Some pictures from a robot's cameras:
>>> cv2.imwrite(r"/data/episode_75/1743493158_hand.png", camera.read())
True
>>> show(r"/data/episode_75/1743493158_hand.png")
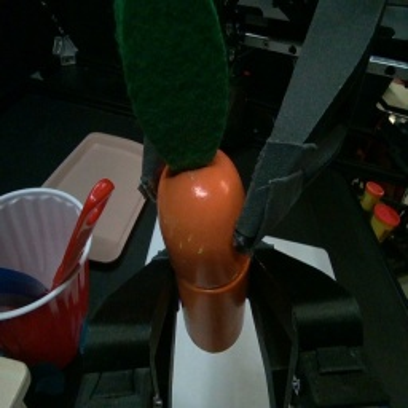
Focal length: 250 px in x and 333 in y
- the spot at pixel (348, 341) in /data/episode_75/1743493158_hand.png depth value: 3 in
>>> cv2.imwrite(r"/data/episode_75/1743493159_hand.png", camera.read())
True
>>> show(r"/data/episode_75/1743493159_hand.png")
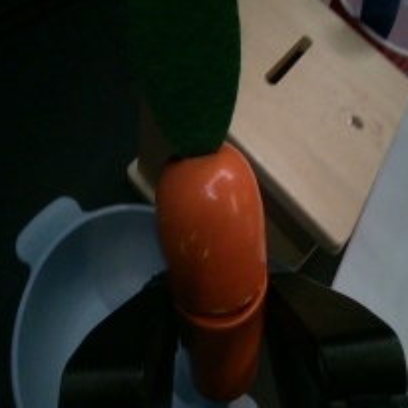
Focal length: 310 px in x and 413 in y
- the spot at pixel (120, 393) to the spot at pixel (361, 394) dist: 2 in
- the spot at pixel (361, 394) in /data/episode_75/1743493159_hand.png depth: 3 in
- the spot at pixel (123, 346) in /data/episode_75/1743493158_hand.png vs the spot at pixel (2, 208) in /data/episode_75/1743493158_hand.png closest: the spot at pixel (123, 346) in /data/episode_75/1743493158_hand.png
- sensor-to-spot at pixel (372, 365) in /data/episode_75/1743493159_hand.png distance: 3 in
